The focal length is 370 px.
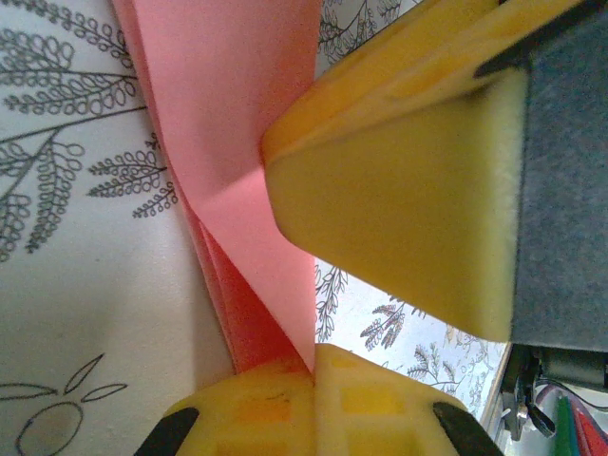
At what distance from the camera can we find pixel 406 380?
7.2cm

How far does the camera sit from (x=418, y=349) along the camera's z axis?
167 mm

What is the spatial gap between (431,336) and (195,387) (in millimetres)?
134

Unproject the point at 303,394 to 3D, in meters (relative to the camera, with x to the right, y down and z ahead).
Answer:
(-0.001, 0.030, 0.067)

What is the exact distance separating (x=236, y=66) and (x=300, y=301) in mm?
56

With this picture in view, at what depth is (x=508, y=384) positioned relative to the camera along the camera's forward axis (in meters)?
0.315

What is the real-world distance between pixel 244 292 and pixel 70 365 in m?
0.034

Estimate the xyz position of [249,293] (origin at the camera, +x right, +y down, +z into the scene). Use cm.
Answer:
(-1.3, 1.4, 8.2)

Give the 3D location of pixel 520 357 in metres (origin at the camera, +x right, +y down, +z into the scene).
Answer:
(0.194, 0.118, 0.335)

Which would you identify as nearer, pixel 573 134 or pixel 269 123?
pixel 573 134

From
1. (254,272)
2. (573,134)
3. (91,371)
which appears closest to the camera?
(573,134)

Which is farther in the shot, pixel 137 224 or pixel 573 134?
pixel 137 224

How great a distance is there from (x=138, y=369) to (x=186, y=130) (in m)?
0.045

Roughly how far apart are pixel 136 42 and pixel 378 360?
0.405 ft

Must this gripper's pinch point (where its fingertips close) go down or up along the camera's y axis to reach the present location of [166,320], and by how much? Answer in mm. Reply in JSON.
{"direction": "up", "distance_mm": 17}

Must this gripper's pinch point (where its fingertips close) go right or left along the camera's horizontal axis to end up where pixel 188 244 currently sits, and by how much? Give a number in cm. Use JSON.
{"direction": "left", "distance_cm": 2.5}

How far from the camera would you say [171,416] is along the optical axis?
2.41 inches

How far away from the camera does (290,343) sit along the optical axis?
0.091m

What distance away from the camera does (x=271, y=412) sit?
62mm

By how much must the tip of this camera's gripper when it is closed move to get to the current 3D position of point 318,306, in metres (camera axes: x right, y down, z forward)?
(0.002, -0.012, 0.014)

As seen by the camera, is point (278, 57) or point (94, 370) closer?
point (94, 370)

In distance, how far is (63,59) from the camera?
55 millimetres

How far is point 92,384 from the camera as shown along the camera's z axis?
0.060 m

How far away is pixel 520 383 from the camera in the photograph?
33.2 centimetres

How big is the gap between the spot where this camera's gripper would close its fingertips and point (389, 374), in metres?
0.025

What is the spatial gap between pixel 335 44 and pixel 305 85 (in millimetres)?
26

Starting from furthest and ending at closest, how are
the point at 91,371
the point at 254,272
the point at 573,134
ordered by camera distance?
the point at 254,272 > the point at 91,371 > the point at 573,134
